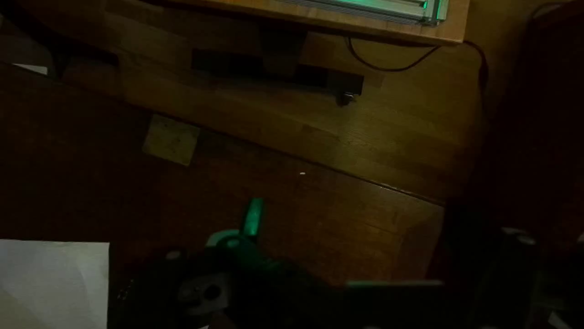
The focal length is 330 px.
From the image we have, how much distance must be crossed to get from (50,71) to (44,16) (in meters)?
0.086

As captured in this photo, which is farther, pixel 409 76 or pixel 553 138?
pixel 409 76

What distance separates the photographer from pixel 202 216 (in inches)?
22.14

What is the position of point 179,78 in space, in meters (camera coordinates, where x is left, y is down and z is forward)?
(0.186, -0.143, 0.548)

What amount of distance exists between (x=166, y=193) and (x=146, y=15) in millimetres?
288

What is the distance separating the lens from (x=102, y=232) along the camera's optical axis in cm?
55.6

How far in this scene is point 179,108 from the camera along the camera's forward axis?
0.551m

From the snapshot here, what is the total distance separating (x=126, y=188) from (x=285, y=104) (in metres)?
0.297

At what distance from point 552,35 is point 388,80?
24.7 centimetres

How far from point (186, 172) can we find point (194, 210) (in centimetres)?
6.5

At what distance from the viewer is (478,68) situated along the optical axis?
0.568 m

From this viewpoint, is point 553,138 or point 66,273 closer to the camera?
point 553,138

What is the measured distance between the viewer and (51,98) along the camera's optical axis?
0.540 meters

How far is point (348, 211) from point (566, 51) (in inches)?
15.38

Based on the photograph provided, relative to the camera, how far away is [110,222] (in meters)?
0.555

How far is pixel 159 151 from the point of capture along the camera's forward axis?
55.4 centimetres

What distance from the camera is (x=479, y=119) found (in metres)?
0.576

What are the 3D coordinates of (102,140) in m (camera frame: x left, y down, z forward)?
(0.312, -0.043, 0.547)

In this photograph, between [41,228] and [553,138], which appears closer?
[553,138]

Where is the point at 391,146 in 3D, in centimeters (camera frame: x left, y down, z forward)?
(-16.8, -3.4, 57.2)

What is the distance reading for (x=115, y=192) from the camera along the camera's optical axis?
1.814 feet
